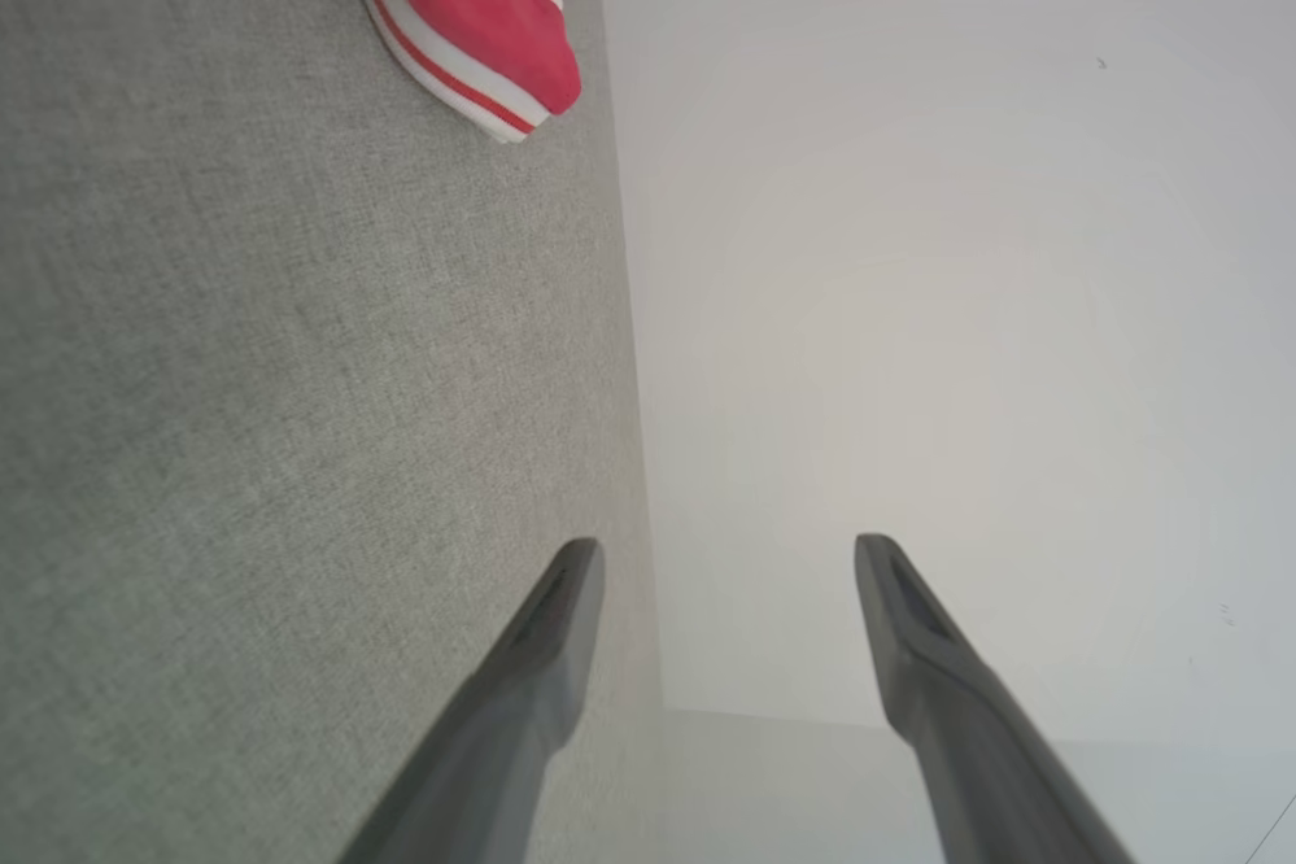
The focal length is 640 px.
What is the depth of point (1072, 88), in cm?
42.2
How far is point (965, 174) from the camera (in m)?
0.46
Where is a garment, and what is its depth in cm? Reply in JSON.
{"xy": [483, 57], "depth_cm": 16.1}
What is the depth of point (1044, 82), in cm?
42.3
